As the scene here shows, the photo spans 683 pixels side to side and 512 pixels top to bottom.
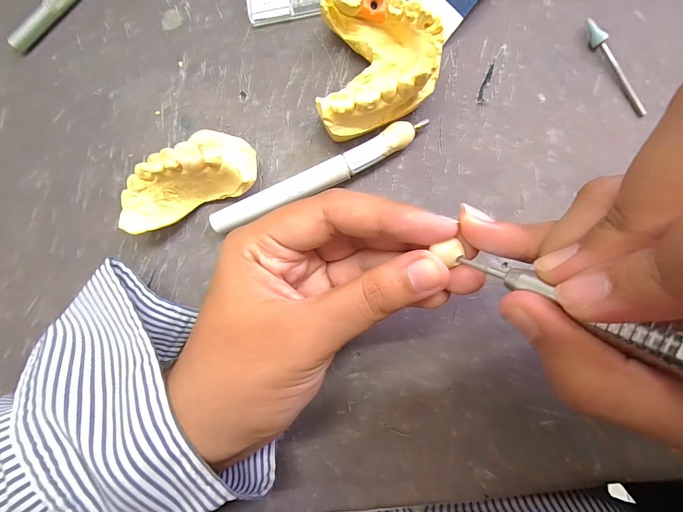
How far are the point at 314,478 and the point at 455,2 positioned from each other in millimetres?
242

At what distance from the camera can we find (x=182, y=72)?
16.9 centimetres

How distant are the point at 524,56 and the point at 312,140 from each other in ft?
0.35

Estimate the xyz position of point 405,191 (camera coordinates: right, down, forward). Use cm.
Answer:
(3.2, -3.2, 16.0)

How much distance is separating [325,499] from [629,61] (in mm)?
260

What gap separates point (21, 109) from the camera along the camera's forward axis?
18.2 centimetres

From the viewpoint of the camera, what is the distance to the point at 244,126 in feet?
0.55

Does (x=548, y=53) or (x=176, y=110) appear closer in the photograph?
(x=548, y=53)

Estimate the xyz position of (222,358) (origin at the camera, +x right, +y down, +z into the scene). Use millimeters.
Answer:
(-40, 34, 108)

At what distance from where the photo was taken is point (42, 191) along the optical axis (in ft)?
0.60

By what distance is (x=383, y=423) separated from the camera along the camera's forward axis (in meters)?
0.17

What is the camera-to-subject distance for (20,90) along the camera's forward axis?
18.3cm

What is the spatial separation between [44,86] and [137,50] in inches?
2.38

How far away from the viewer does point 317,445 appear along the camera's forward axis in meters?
0.17

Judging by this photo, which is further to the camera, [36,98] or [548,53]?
[36,98]

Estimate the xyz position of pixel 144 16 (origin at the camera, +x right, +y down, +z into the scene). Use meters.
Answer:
(-0.103, -0.126, 0.170)

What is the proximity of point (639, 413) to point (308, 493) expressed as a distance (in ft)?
0.53

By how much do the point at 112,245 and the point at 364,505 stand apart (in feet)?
0.64

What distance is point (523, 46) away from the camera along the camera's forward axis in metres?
0.15

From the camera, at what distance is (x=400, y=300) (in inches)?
4.28

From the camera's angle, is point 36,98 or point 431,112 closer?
point 431,112
